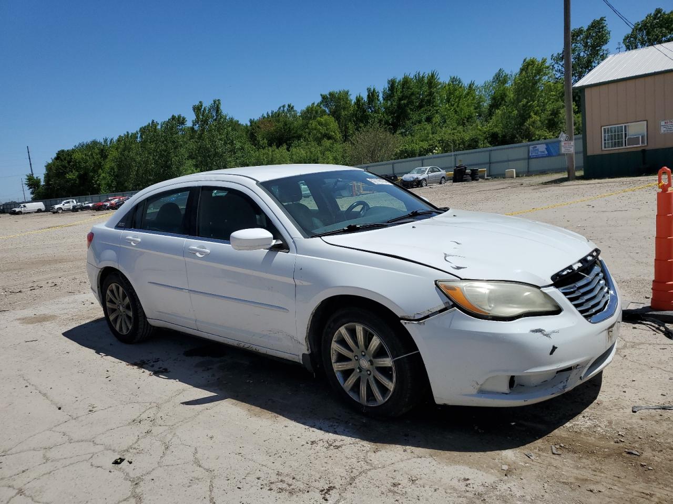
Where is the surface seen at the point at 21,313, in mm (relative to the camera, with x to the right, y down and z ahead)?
(-4230, 829, 7664)

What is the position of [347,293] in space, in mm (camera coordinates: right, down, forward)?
(67, 259, 3539)

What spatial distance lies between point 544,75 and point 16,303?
2321 inches

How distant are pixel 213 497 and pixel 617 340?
277 centimetres

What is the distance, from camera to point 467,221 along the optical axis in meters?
4.32

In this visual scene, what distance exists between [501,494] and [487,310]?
0.92 metres

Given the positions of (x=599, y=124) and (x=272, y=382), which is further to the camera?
(x=599, y=124)

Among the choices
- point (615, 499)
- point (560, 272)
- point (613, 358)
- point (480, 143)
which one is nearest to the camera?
point (615, 499)

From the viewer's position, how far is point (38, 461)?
3525 millimetres

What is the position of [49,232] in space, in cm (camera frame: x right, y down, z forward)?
(-1242, -85, 2469)

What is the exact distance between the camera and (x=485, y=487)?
9.26 ft

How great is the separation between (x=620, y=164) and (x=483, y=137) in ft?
121

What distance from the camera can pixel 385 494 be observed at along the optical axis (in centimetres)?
283

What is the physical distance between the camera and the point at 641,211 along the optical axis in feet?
40.5

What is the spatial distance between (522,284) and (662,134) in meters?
26.6

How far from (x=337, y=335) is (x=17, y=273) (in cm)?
1021

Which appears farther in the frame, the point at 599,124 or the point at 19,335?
the point at 599,124

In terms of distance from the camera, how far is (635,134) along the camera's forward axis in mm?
26297

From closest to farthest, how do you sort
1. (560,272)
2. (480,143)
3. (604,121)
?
(560,272)
(604,121)
(480,143)

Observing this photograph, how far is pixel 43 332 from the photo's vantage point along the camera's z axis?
6.56 meters

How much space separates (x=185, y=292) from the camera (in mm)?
4777

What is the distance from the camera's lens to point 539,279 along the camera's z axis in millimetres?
3225

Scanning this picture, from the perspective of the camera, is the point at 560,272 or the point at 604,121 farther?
the point at 604,121
